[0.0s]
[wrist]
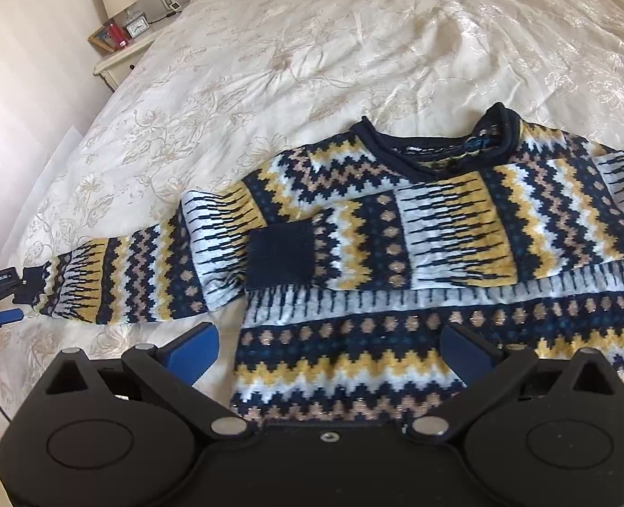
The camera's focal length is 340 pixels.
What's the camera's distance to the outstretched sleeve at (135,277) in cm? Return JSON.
{"result_cm": 34.5}
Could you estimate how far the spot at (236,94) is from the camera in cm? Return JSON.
{"result_cm": 48.8}
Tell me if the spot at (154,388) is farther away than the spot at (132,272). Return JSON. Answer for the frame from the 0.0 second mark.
{"result": false}
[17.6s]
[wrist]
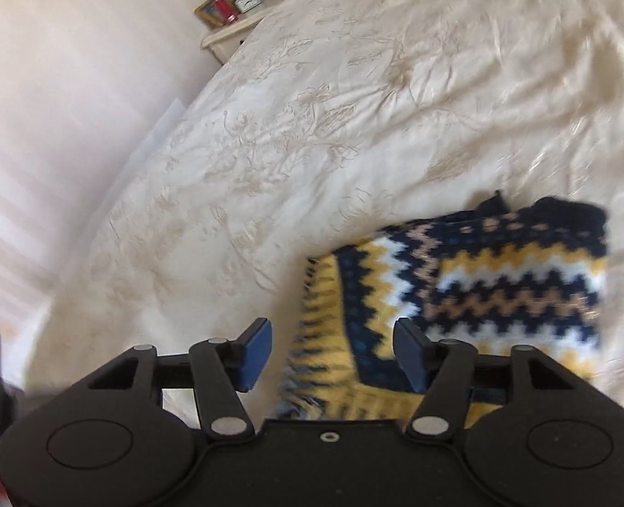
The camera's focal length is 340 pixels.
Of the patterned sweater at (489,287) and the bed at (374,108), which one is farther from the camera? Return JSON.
{"result": "bed"}
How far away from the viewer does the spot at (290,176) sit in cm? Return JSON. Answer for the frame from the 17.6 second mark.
{"result_cm": 38.6}
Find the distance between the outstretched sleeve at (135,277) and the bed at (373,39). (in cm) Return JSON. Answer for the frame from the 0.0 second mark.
{"result_cm": 50.4}
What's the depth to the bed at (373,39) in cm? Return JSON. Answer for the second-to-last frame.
{"result_cm": 48.2}
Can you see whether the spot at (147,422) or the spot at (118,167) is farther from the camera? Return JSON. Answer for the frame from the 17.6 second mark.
{"result": "spot at (118,167)"}
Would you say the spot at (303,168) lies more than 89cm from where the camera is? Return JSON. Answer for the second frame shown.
{"result": false}
